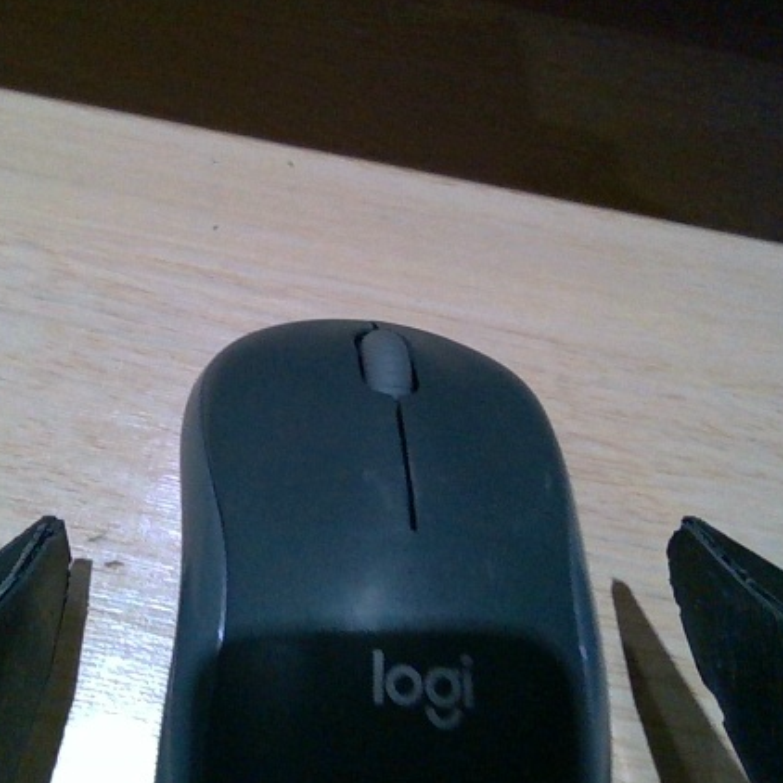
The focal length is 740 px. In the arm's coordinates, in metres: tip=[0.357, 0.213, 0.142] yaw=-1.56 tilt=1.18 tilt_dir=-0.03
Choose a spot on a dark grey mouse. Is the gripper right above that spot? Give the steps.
Dark grey mouse: pixel (386, 559)
Spot straight below the gripper: (361, 547)
Offset right in the image ~ 0.000 m
Offset up in the image ~ -0.007 m
Image right, in the arm's axes = (cos(yaw), sin(yaw)) = (cos(-1.56), sin(-1.56)) = (0.011, -1.000)
Image up, in the arm's axes = (-sin(yaw), cos(yaw)) = (1.000, 0.011)
Move = offset right * image right + offset up * image up = 0.000 * (0.011, -1.000) + (-0.007) * (1.000, 0.011) = (-0.007, 0.000) m
Goal = tip + move = (0.357, 0.213) + (-0.007, 0.000) = (0.350, 0.213) m
Distance to move = sqrt((-0.007)**2 + 0.000**2) = 0.007 m
Lined up (within 0.02 m)? 0.007 < 0.02, so yes
